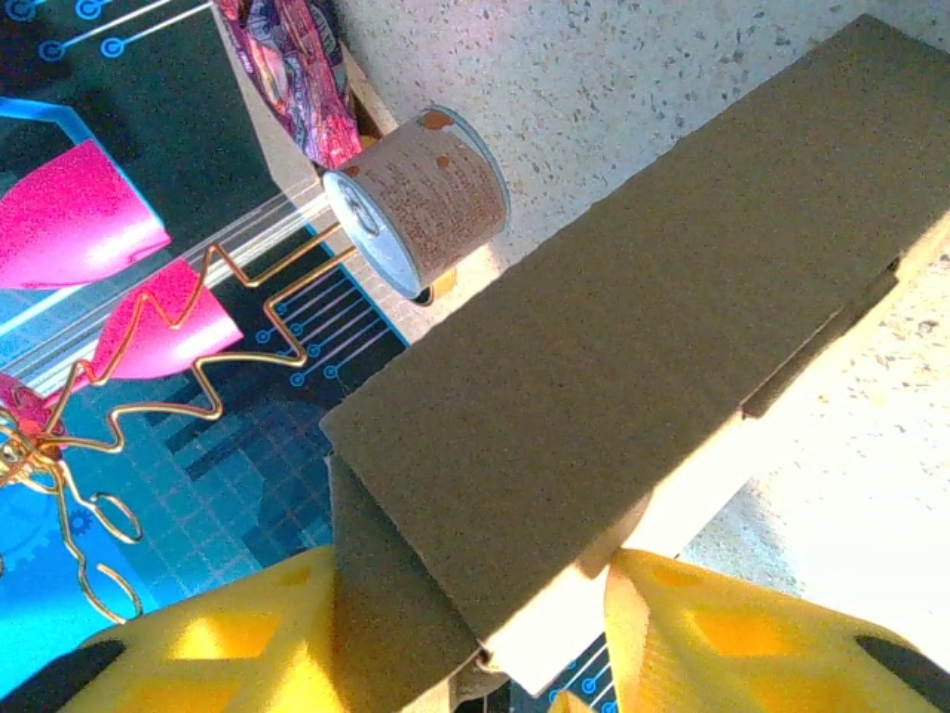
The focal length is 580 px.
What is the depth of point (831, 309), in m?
0.092
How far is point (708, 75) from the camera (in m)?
0.158
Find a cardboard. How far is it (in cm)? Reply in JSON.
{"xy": [598, 385], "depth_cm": 9.1}
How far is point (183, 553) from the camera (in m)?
0.681
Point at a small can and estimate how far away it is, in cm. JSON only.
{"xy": [420, 199], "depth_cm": 26.5}
